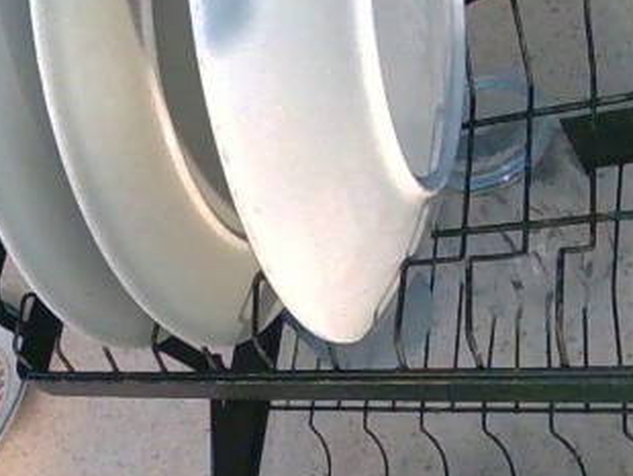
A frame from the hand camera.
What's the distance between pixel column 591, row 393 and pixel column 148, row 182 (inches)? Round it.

5 inches

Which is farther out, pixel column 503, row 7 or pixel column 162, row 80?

pixel column 503, row 7

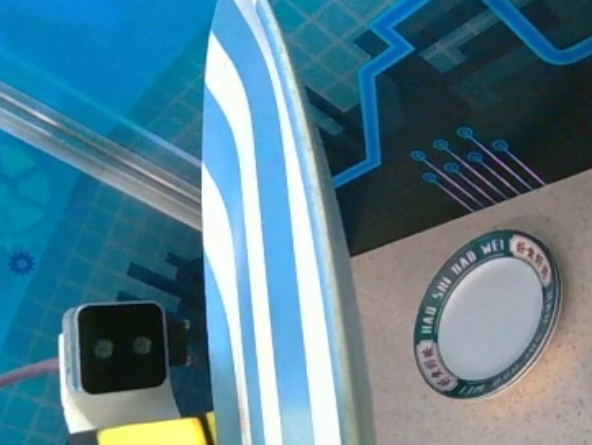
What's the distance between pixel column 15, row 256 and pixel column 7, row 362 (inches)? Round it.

5 inches

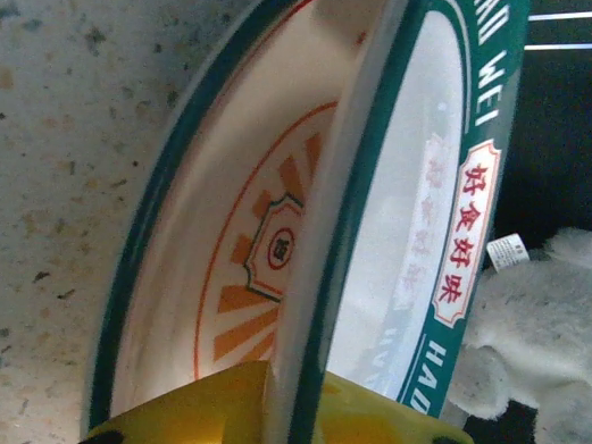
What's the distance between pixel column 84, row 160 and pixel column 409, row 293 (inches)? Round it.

6 inches

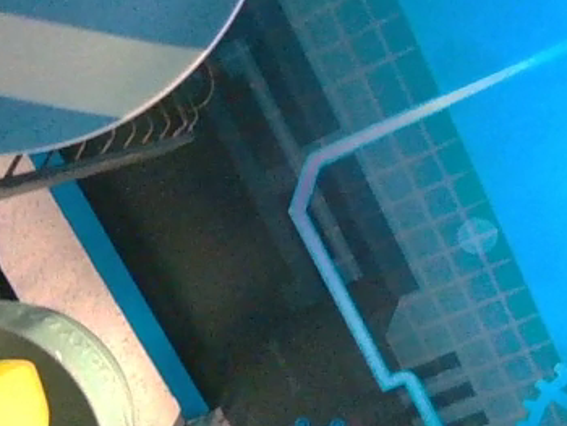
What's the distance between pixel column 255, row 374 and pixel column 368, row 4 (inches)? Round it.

18 inches

